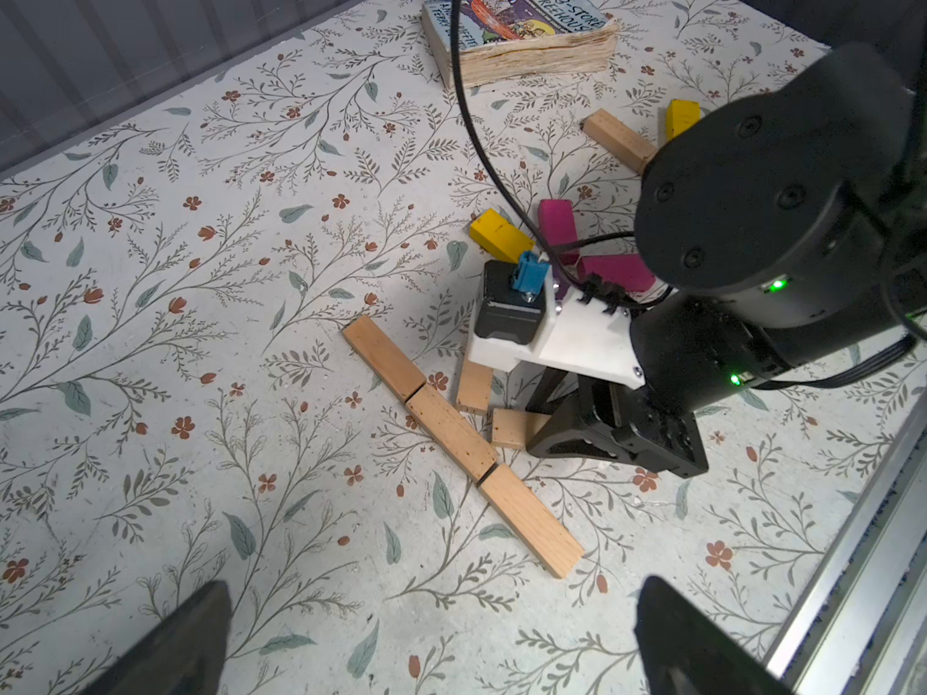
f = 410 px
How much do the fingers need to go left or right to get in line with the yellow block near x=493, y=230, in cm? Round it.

Right by 6 centimetres

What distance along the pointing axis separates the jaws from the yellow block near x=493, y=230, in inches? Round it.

Approximately 13 inches

